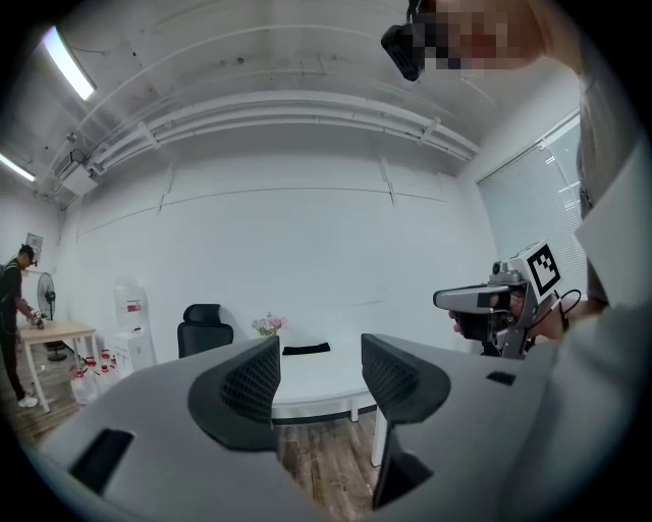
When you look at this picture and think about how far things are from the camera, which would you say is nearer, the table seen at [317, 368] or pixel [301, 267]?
The table seen at [317, 368] is closer to the camera.

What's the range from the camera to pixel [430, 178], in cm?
Looks like 167.0 centimetres.

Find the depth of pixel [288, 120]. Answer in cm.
Somewhere near 112.3 centimetres.

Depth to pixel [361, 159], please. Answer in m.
It's roughly 1.550 metres from the lens.

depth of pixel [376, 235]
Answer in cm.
138.5 centimetres, roughly.

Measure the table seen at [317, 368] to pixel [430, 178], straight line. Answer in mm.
Just about 2426 millimetres.

